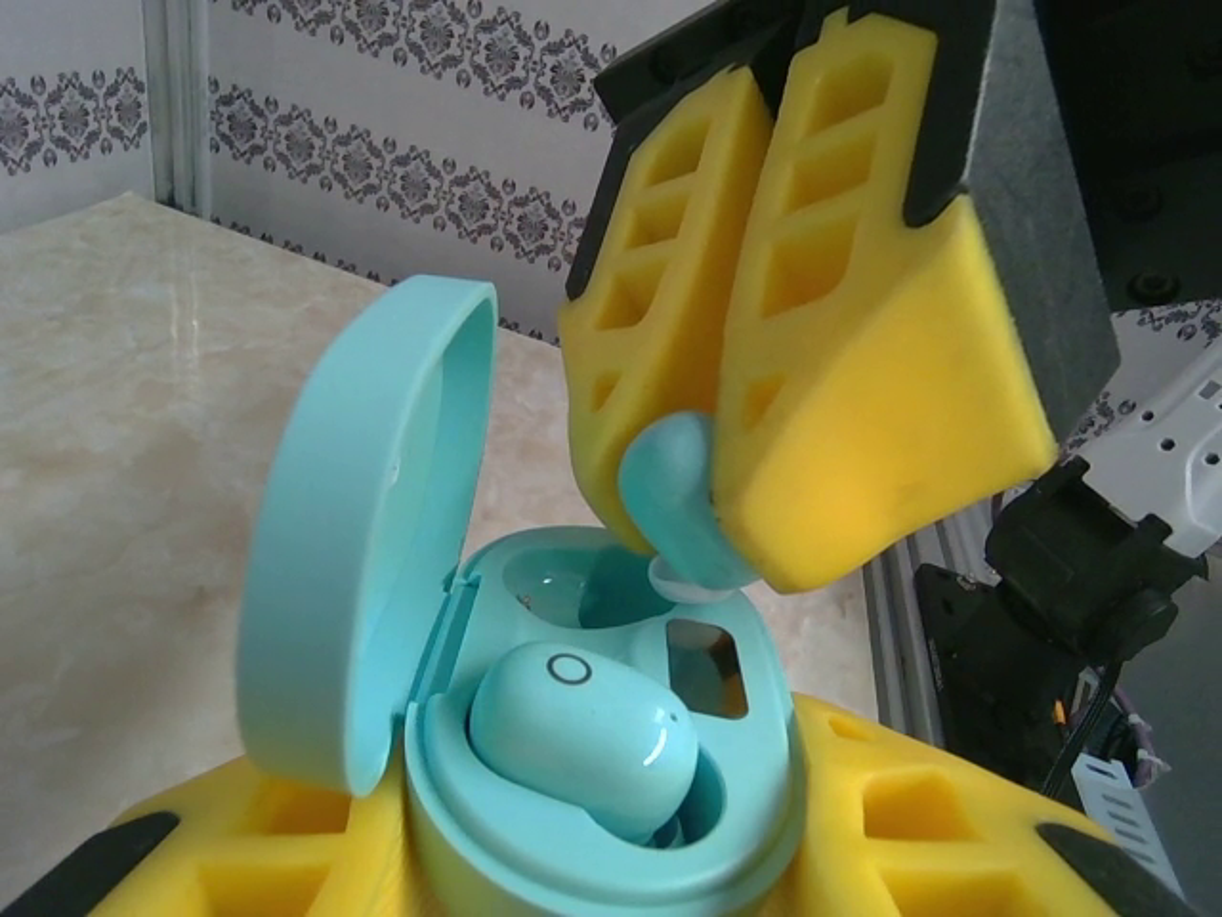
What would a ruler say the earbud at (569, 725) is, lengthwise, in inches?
0.8 in

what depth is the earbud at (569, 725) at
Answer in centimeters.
6.8 cm

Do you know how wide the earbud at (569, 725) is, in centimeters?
1.4 cm

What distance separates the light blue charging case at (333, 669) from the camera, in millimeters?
58 mm

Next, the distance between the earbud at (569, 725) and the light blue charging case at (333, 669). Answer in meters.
0.022 m

